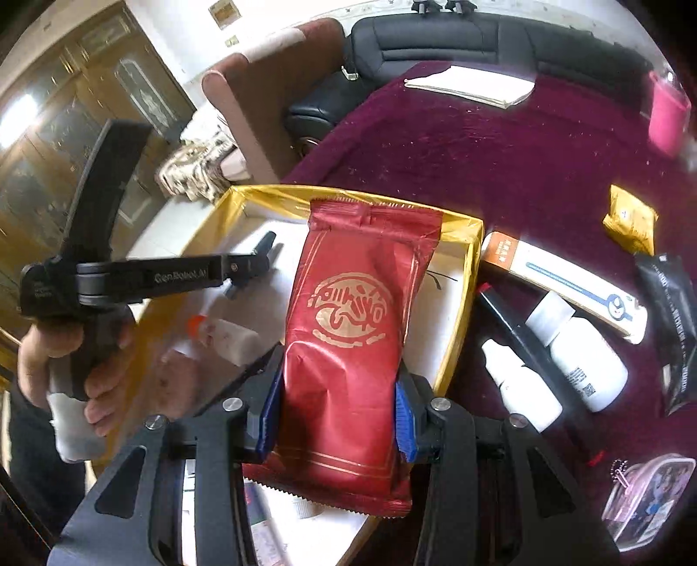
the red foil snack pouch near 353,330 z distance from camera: 0.109m
